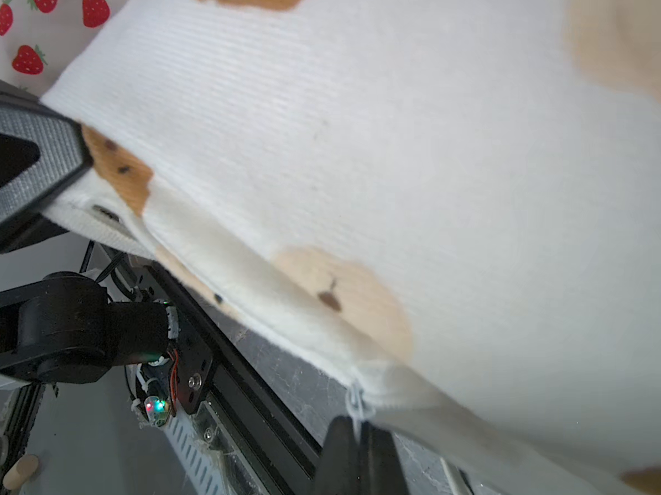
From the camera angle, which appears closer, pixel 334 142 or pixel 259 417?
pixel 334 142

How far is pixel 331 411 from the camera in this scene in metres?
0.303

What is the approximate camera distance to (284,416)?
0.333 meters

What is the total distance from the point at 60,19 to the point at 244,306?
22.7cm

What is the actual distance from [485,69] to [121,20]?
4.53 inches

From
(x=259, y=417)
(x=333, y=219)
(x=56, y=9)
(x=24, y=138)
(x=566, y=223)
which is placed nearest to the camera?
(x=566, y=223)

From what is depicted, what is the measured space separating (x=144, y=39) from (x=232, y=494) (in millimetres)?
364

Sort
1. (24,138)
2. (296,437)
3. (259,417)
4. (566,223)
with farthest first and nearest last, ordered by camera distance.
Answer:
(259,417) → (296,437) → (24,138) → (566,223)

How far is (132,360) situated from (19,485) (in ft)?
1.503

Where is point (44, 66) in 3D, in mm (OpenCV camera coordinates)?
(-163, -98, 221)

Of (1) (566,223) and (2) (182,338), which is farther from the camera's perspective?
(2) (182,338)

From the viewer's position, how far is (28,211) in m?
0.131

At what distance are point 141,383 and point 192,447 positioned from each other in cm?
11.7

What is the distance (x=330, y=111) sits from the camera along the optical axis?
0.230 feet

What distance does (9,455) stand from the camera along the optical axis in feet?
2.498

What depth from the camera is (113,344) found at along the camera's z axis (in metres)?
0.394

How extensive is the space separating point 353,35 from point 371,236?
1.41 inches

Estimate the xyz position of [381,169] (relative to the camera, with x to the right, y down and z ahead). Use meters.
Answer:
(0.009, -0.013, 0.066)

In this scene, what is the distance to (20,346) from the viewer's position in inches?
13.25

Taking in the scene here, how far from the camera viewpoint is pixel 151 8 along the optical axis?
109 millimetres

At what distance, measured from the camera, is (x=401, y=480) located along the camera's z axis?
0.231ft

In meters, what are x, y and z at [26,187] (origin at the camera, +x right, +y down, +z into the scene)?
(-0.096, -0.018, 0.125)

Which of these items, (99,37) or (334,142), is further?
(99,37)
